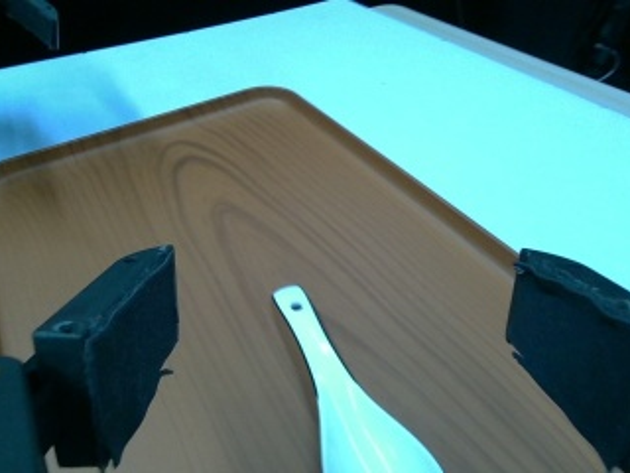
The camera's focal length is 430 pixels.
Seen from the camera, the spoon at <347, 414> lies at a depth of 179 millimetres.
The estimated distance from the tray at <180, 196> to the spoon at <347, 414> is 194 millimetres.
The range from the camera to the tray at <180, 196> is 301 millimetres.
Comparing how far the spot at <593, 146> and the spot at <191, 50> are from the camera, the nearer is the spot at <593, 146>.
